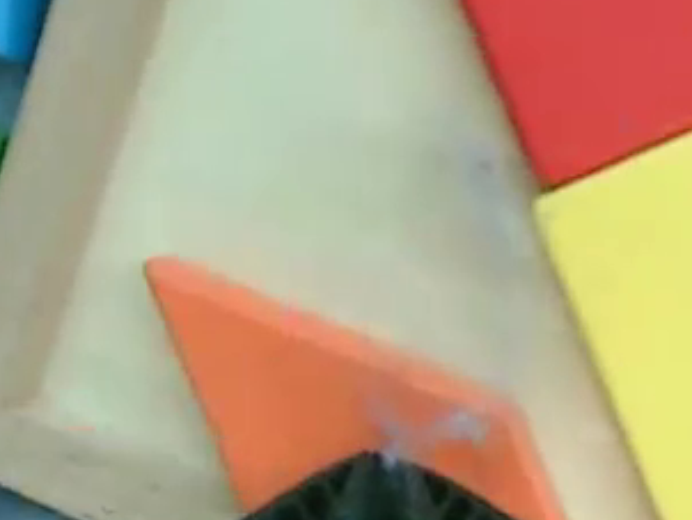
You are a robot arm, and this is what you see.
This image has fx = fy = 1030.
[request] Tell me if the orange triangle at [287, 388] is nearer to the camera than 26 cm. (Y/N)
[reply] Y
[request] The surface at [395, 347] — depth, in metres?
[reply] Depth: 0.122 m.
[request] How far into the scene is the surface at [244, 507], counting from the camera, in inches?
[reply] Maybe 4.9 in.
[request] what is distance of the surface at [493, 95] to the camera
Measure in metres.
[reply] Roughly 0.117 m from the viewpoint.
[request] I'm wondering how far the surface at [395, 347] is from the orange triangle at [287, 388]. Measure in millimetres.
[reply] Somewhere around 14 mm.
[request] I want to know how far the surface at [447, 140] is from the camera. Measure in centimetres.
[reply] 11.9 cm, roughly.
